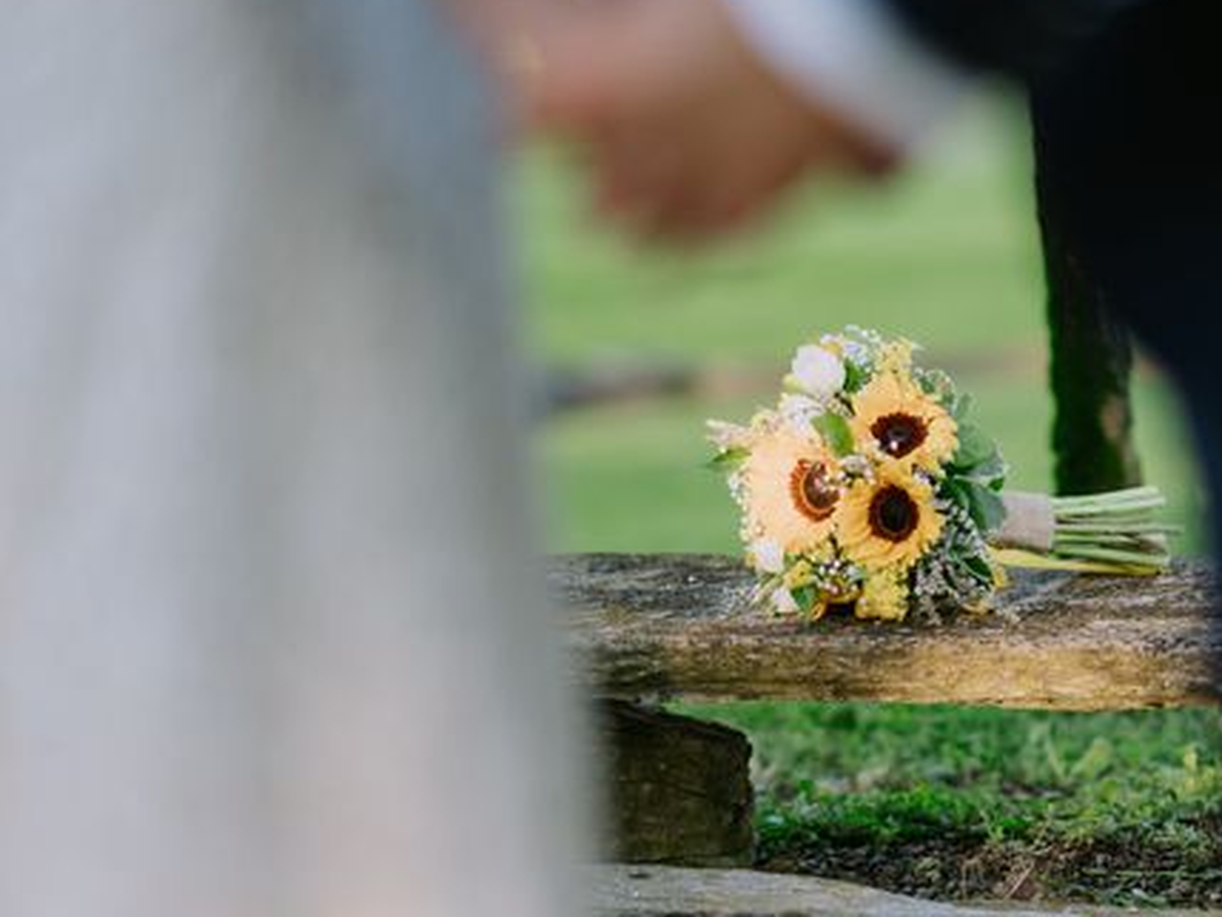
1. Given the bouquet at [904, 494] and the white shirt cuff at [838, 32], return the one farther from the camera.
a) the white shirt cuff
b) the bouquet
b) the bouquet
